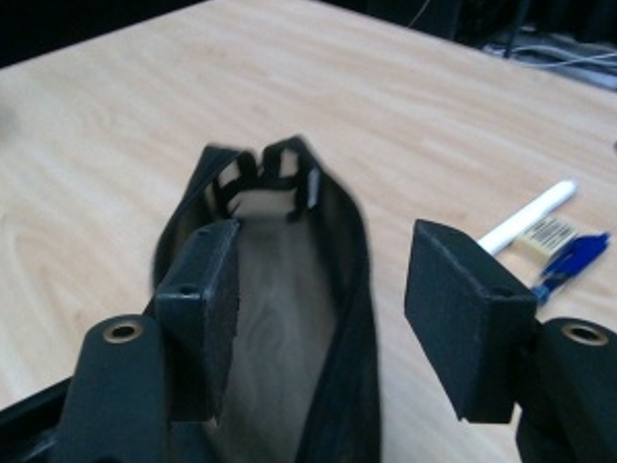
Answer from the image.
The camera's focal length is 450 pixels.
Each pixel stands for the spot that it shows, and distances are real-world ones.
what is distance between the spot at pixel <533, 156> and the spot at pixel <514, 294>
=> 33.0 centimeters
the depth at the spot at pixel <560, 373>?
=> 6.3 centimeters
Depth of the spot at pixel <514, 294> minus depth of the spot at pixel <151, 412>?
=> 2.2 centimeters
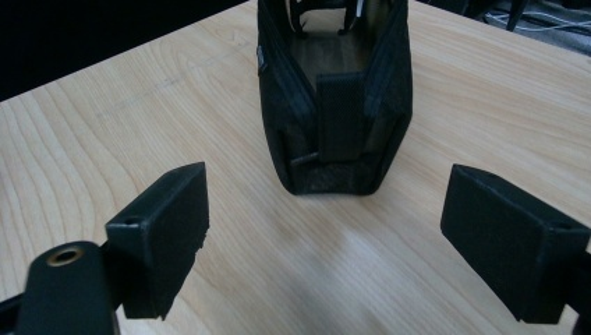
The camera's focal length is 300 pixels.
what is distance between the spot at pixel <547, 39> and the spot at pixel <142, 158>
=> 171.7 centimeters
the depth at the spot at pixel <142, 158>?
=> 20.7 centimeters
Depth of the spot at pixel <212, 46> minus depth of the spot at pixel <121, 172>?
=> 9.7 centimeters
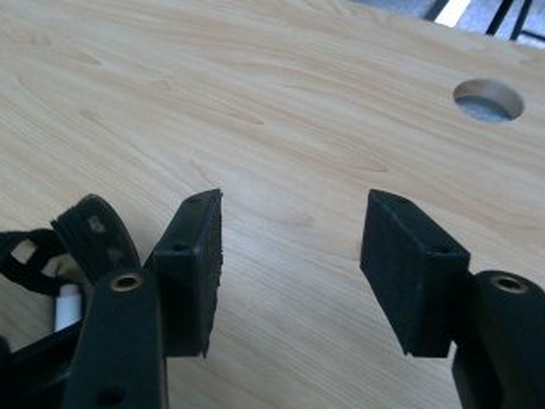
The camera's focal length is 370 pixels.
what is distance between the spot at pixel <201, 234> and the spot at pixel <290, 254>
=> 14.6 centimeters
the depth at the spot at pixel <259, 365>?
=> 18.9 centimeters
